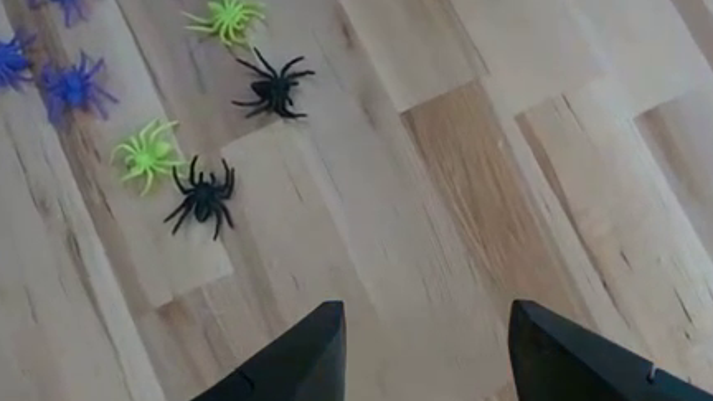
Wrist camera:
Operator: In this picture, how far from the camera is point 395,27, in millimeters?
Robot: About 237 mm
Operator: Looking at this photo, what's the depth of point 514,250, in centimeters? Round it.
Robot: About 22 cm
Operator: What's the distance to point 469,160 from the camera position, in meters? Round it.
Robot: About 0.22 m
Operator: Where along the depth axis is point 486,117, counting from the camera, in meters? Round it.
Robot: About 0.23 m
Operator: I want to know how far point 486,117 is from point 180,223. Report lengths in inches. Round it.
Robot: About 5 in
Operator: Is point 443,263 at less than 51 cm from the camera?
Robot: Yes
